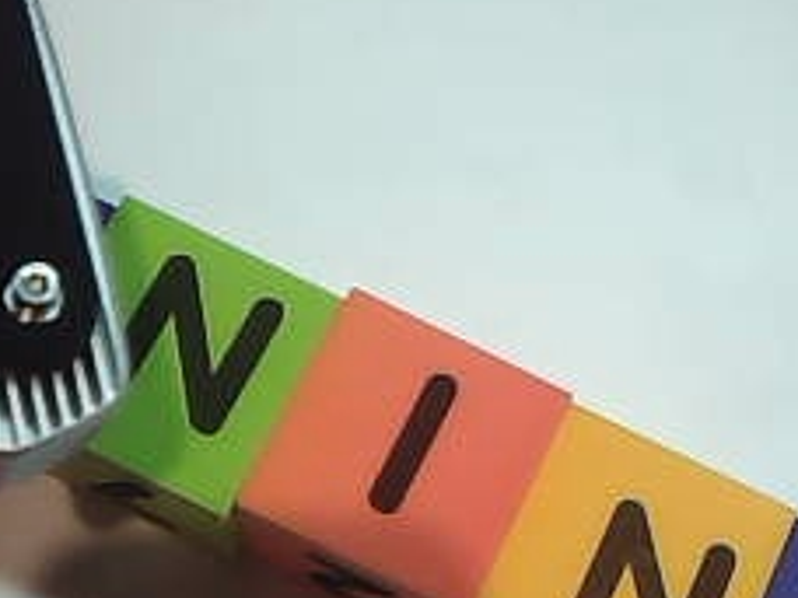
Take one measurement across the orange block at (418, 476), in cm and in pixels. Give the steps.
Actual size: about 4.8 cm
Endpoints: (290, 413), (509, 522)
Apparent size = sqrt((509 - 290)^2 + (522 - 413)^2) = 245 px
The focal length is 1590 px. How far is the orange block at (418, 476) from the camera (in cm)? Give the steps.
Depth = focal length * actual size / apparent size = 1590 * 4.8 / 245 = 31.2 cm
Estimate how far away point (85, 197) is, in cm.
20.1
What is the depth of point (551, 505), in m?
0.310
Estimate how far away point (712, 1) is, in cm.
40.1
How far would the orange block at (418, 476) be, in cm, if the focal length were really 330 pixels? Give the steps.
Depth = focal length * actual size / apparent size = 330 * 4.8 / 245 = 6.5 cm
